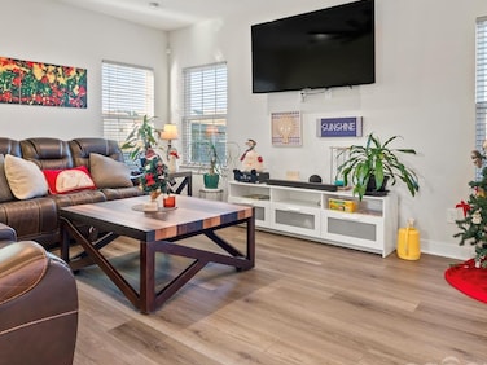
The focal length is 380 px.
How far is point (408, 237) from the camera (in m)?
3.43
